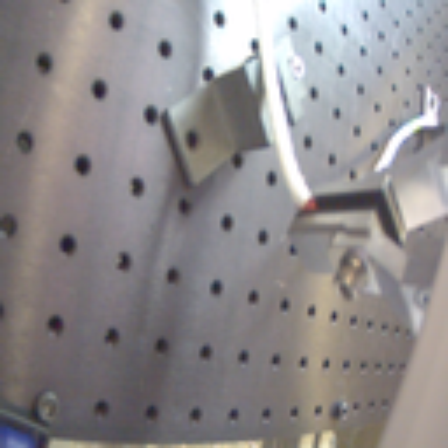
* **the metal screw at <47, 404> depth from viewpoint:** 13.2 centimeters
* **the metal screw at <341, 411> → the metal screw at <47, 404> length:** 19.8 centimeters
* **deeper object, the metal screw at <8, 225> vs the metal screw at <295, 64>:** the metal screw at <295, 64>
